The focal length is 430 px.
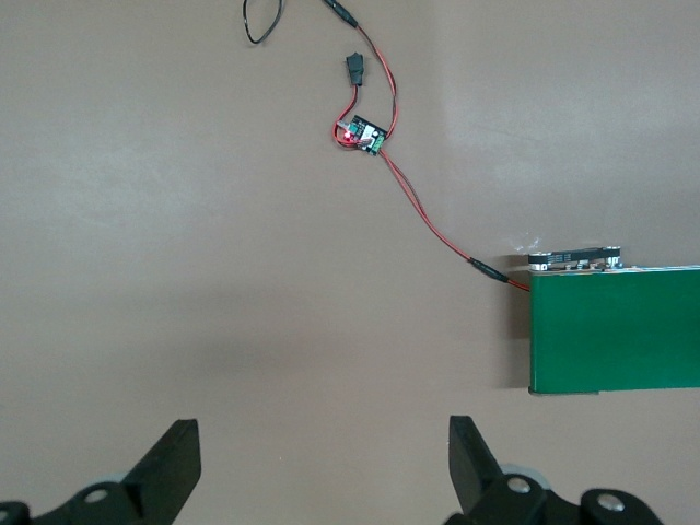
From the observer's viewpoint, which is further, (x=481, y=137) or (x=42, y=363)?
(x=42, y=363)

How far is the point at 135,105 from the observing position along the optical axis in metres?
0.569

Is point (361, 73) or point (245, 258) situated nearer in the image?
point (361, 73)

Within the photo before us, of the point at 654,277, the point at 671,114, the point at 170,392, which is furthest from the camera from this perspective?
the point at 170,392

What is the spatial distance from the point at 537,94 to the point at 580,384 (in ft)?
1.213

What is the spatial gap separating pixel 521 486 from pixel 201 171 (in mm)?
566

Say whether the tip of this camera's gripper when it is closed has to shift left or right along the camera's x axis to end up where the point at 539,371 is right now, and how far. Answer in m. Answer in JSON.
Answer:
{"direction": "right", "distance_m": 0.240}

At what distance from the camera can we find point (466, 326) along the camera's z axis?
0.587 metres

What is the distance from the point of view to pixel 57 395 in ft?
2.072

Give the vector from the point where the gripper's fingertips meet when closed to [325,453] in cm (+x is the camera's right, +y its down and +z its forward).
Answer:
(-3.1, 21.2, 45.8)

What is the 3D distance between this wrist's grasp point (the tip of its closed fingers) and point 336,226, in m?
0.430

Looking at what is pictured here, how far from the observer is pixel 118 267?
1.970ft

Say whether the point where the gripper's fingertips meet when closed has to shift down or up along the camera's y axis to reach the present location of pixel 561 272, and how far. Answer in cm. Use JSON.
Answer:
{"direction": "up", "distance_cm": 5.5}

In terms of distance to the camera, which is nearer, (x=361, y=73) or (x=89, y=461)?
(x=361, y=73)

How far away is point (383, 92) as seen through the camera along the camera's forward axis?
55.2cm

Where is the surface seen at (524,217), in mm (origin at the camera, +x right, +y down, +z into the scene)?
(228, -67, 564)

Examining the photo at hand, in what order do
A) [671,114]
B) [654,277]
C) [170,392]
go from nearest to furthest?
[654,277] → [671,114] → [170,392]

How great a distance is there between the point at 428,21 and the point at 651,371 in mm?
515

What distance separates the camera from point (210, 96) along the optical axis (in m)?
0.563

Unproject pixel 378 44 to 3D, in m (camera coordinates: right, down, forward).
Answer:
(0.033, -0.288, 0.544)

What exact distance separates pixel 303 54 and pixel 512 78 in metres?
0.272

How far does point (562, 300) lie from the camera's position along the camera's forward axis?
508mm

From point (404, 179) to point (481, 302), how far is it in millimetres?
198

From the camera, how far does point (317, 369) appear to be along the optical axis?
1.987 ft

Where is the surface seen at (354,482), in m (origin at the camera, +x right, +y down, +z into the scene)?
(0.002, 0.320, 0.626)

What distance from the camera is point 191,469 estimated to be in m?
0.143

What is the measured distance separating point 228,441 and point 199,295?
0.222 metres
